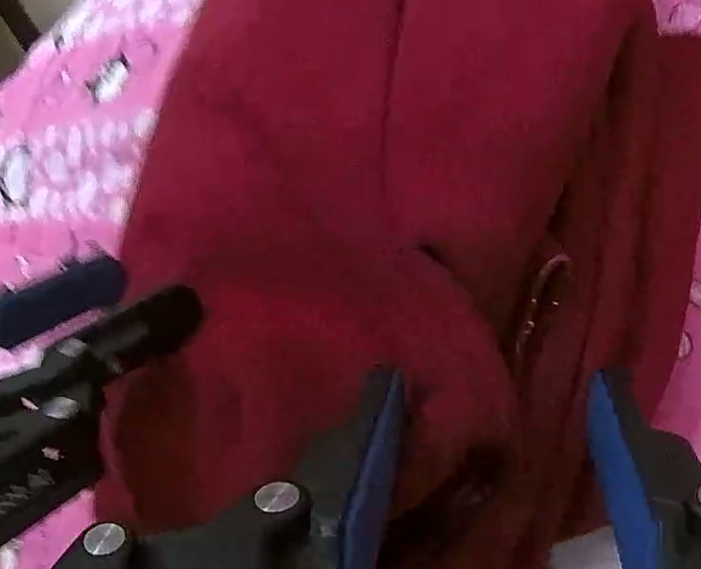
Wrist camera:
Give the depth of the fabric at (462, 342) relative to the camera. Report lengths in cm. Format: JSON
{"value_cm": 12.0}
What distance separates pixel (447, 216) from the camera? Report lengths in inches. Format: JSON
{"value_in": 5.3}
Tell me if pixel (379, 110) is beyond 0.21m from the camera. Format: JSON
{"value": false}
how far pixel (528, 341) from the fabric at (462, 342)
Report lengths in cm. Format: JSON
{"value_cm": 2.0}
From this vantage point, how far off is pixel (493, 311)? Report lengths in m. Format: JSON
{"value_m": 0.127}
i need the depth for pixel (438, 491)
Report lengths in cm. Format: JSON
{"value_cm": 11.2}
